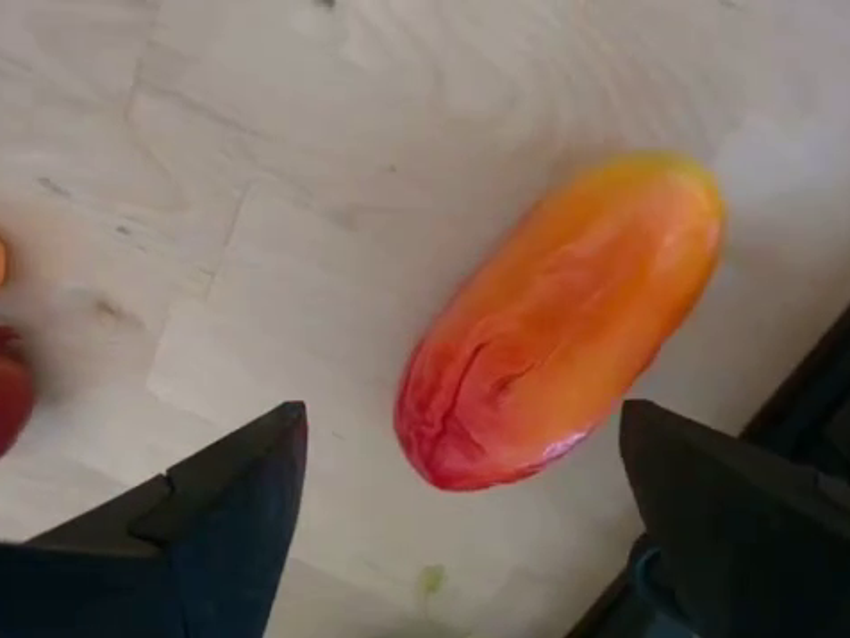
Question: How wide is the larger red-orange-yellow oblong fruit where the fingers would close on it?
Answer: 5.1 centimetres

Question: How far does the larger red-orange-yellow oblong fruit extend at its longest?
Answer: 11.3 centimetres

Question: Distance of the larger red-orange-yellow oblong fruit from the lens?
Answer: 15.0 centimetres

